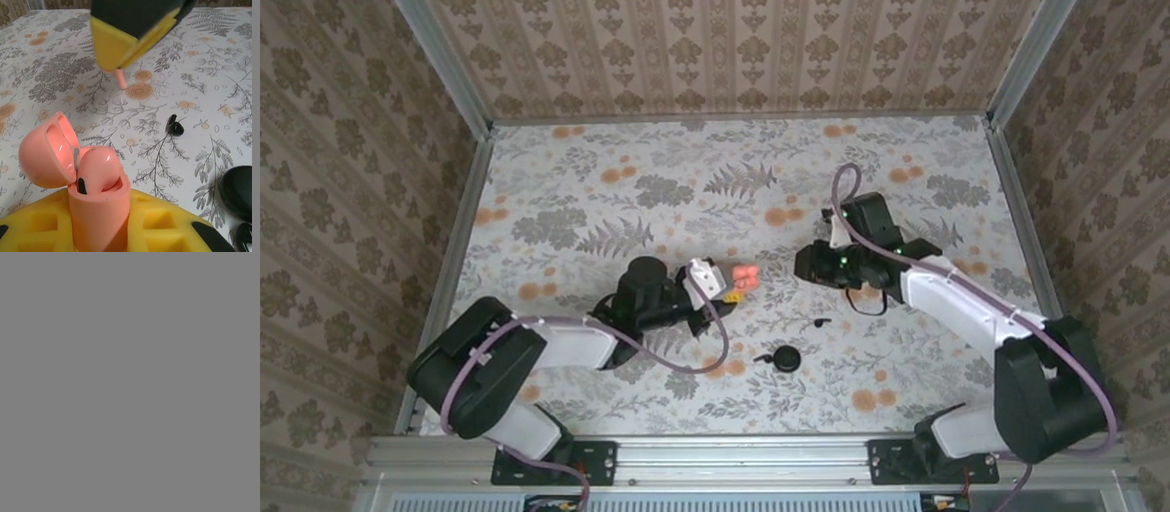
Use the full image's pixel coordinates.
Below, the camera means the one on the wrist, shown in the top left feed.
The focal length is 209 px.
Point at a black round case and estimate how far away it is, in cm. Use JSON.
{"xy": [244, 188], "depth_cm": 16.7}
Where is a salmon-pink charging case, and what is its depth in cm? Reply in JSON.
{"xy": [97, 204], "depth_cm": 6.0}
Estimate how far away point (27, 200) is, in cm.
20.7
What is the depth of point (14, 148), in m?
0.259
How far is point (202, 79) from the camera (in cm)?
30.0
